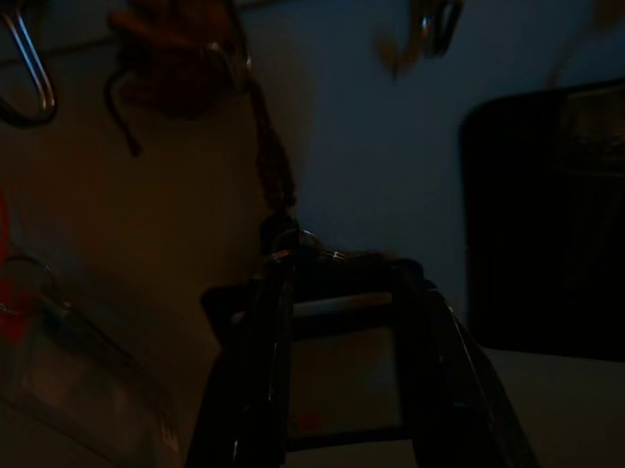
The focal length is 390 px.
Farther one, point (487, 392) or point (184, 234)?
Point (184, 234)
Distance of point (208, 175) from the lens?
~0.105 meters
What's the distance from my viewpoint to point (435, 64)?
~0.088 meters
In this picture, how far from the camera is point (98, 230)?
~0.120 meters
Estimate depth: point (109, 246).
~0.124 meters
So how far away from us is point (254, 228) in this picture?
~0.115 meters
